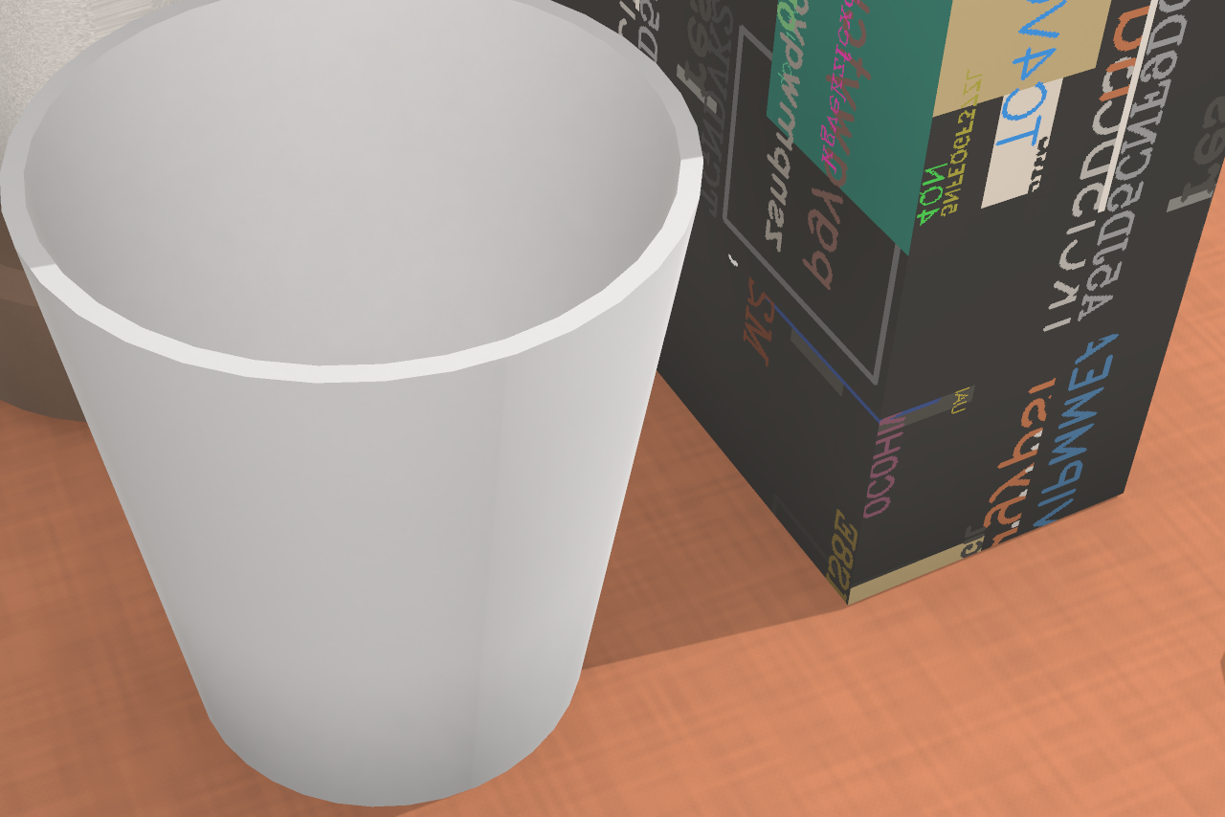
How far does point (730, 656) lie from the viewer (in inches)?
12.95

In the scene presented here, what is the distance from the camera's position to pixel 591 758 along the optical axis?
313 millimetres

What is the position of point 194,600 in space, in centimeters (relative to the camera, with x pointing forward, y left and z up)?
(27.4, 5.8, -2.7)

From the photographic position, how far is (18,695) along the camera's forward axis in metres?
0.318

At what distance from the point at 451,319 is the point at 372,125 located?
36 millimetres

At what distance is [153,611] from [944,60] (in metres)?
0.162

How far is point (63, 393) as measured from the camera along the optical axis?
355 mm

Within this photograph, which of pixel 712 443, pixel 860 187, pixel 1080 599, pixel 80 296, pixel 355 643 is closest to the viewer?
pixel 80 296

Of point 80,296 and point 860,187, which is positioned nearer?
point 80,296

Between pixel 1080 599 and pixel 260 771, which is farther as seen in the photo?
pixel 1080 599

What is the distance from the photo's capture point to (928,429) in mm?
315

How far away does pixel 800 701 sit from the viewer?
32.3cm

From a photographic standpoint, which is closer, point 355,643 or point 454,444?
point 454,444

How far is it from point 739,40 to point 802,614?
9.8 cm

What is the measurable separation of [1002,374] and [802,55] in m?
0.062

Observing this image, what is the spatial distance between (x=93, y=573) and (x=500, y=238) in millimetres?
95

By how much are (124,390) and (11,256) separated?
118mm

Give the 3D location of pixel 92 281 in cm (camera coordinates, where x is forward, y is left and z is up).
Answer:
(27.7, 7.3, 1.8)

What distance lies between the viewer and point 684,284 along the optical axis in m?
0.356

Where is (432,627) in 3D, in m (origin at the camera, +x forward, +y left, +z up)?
(0.268, 0.025, -0.030)

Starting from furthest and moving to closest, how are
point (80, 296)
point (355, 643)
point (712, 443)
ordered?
point (712, 443), point (355, 643), point (80, 296)

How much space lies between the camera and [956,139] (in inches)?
10.77

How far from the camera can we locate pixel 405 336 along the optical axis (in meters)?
0.326
